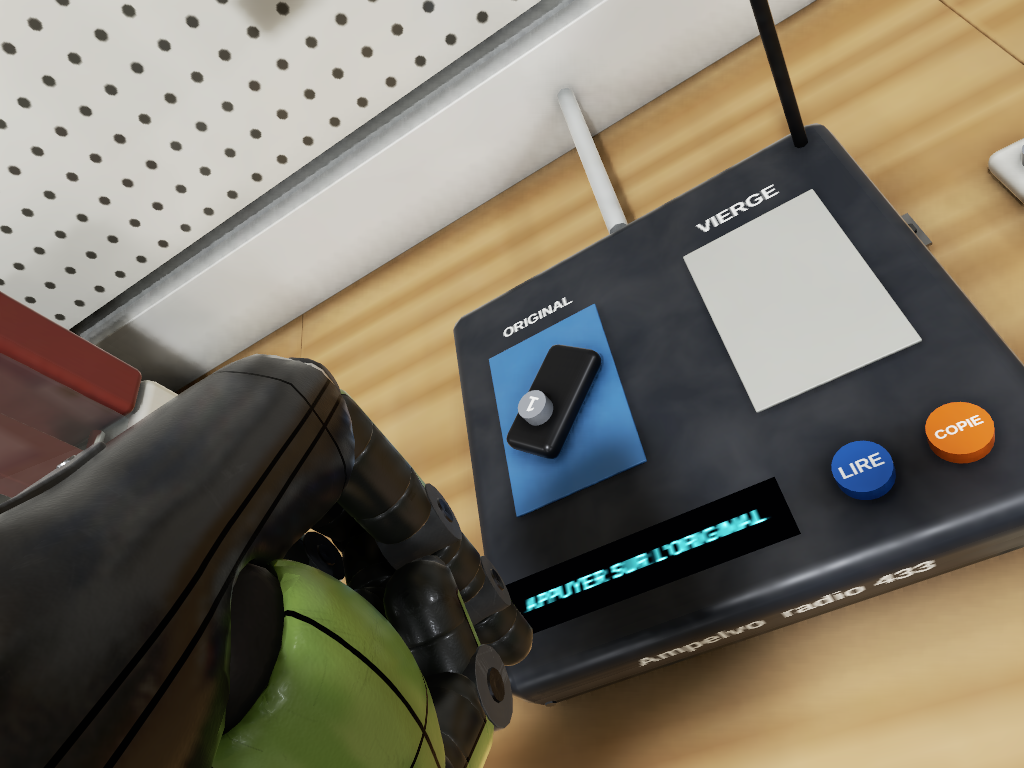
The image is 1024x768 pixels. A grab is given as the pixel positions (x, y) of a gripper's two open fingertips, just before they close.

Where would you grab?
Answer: [[847, 416], [881, 534]]

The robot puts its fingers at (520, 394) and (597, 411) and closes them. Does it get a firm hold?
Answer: Yes

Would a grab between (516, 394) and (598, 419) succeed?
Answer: Yes

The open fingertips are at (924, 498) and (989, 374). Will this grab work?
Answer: Yes

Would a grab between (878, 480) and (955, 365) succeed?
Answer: No

